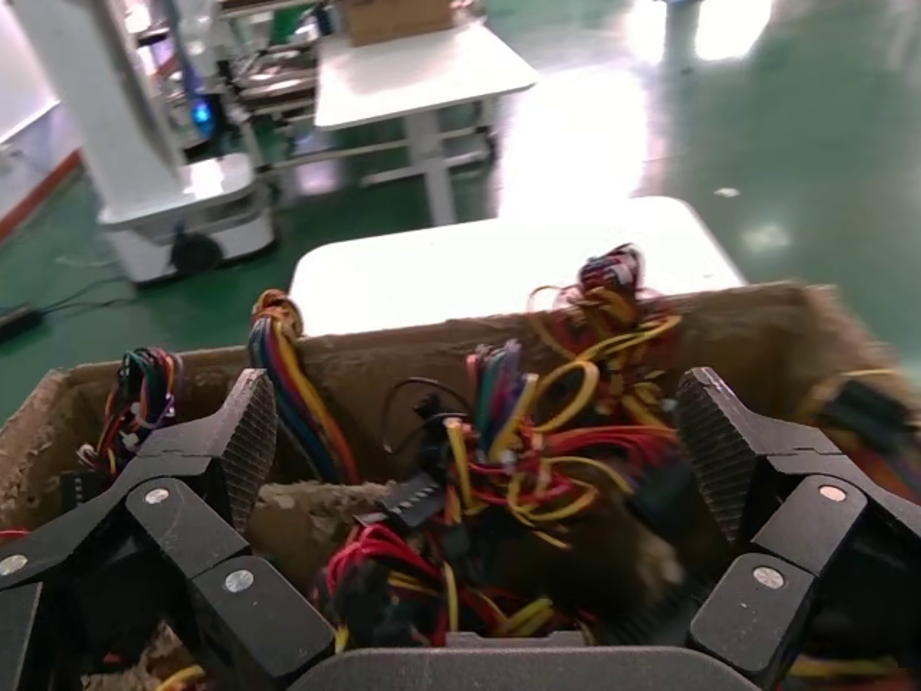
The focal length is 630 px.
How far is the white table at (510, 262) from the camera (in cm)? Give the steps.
Actual size: about 58.7 cm
Edges: (292, 289), (714, 238)
Size in pixels = sqrt((714 - 292)^2 + (289 - 238)^2) = 425 px
Distance = focal length * actual size / size in pixels = 630 * 58.7 / 425 = 87.0 cm
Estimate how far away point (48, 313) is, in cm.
253.8
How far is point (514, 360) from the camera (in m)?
0.217
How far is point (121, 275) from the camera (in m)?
2.674
